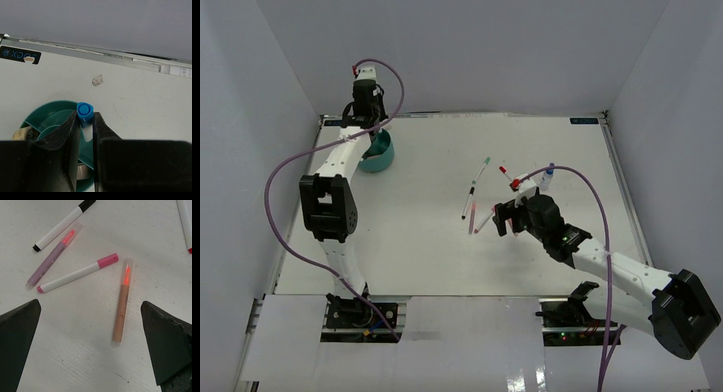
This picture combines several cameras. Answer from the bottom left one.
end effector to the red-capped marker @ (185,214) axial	16.5 centimetres
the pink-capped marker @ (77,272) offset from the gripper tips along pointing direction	9.0 centimetres
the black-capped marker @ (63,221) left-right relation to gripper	left
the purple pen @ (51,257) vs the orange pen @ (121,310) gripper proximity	the orange pen
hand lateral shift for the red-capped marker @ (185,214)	right 13.4 centimetres
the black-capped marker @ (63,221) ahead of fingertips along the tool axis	16.2 centimetres
